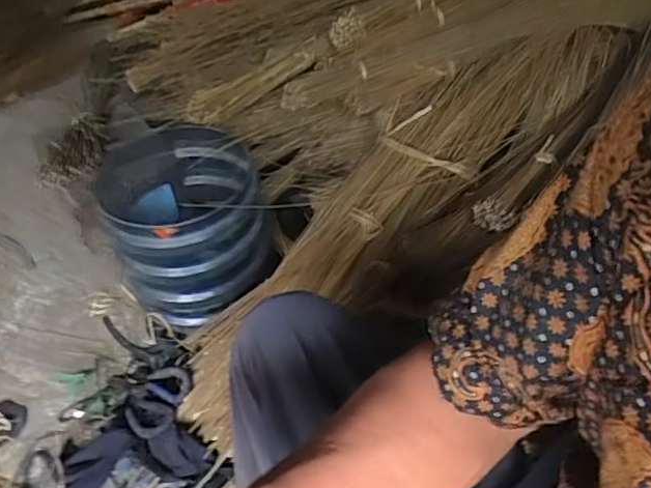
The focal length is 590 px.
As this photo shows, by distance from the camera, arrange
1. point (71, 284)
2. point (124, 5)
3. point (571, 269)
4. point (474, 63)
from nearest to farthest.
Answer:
point (571, 269)
point (474, 63)
point (71, 284)
point (124, 5)

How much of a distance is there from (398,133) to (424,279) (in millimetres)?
300

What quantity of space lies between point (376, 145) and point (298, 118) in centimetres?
14.6

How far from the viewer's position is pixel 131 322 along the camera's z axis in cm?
109.0

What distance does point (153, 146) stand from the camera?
101.6 cm

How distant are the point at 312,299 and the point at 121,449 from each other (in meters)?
0.492

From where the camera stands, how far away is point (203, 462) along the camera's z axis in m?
0.841

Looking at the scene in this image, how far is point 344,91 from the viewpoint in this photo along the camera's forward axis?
1043 millimetres

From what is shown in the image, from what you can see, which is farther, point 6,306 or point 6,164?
point 6,164

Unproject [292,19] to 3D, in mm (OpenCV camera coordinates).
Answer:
(-62, -426, 1118)

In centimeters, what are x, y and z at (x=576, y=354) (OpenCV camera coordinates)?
(13.4, 5.9, 31.8)

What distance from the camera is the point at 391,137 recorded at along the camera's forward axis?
1.006 metres

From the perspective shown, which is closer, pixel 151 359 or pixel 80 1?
pixel 151 359

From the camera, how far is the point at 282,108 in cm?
104.4

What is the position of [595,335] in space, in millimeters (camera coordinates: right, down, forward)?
(137, 46, 301)

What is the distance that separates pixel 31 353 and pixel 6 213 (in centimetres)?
40.2

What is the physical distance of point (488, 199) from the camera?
851 millimetres

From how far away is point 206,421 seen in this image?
87.7 centimetres

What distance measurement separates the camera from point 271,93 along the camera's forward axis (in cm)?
108.0

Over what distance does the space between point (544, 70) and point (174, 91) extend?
2.307 feet

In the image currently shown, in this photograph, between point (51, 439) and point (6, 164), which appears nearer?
point (51, 439)

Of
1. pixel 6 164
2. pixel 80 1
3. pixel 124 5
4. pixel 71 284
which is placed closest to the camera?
pixel 71 284

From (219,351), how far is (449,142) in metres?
0.503
